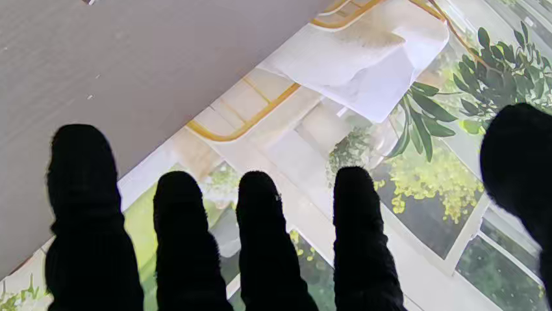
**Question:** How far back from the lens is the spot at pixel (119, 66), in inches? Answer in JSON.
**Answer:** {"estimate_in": 10.8}

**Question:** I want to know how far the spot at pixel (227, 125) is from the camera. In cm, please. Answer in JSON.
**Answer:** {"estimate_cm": 53.1}

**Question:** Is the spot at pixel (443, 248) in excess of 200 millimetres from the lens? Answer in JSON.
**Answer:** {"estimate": true}

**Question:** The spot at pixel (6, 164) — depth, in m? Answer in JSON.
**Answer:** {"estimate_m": 0.254}

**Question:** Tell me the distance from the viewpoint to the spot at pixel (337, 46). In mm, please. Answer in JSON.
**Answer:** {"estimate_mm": 610}

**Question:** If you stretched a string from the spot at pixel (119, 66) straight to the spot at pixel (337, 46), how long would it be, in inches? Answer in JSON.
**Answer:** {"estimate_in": 16.6}

